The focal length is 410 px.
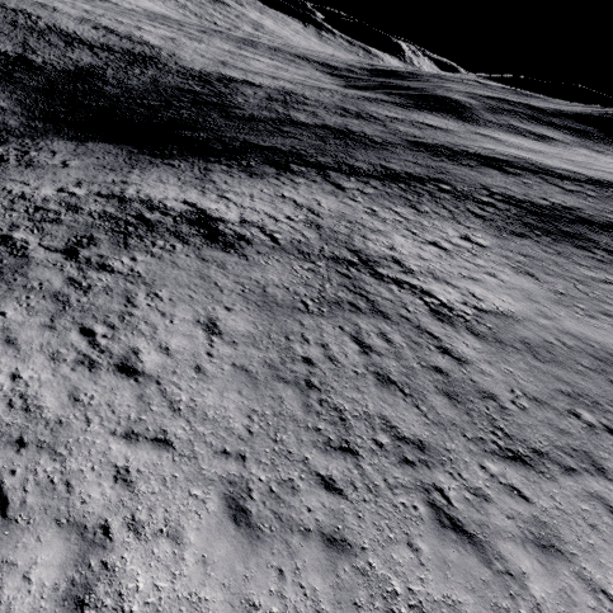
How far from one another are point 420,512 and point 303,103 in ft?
212

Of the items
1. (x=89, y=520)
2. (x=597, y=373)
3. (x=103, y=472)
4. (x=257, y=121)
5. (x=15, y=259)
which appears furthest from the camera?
(x=257, y=121)

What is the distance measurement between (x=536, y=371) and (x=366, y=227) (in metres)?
12.9

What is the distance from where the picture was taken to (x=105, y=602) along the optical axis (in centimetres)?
635

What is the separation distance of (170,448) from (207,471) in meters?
0.99

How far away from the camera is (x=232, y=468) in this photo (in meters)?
8.75

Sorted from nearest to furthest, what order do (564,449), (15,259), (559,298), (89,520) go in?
(89,520), (564,449), (15,259), (559,298)

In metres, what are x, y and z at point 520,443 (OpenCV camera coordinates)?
(5.39, 3.39, 10.88)

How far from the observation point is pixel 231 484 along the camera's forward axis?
27.7ft

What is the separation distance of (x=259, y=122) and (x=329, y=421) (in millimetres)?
45708

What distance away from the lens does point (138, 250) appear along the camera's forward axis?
17.7m

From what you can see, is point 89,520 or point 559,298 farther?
point 559,298

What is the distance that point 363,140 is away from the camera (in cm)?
4718

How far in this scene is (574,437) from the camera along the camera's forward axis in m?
11.5

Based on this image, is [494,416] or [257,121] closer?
[494,416]

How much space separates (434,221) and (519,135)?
6470cm

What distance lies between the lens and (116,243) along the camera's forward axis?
1816 cm

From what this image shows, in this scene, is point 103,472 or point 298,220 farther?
point 298,220

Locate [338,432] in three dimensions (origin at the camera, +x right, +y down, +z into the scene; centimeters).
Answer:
(74, 296, 1013)

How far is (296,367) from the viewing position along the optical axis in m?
12.0

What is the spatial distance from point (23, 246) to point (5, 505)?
1311cm

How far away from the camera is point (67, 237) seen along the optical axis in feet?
59.4

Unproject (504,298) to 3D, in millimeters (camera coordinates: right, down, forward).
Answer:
(8764, -435, 18464)
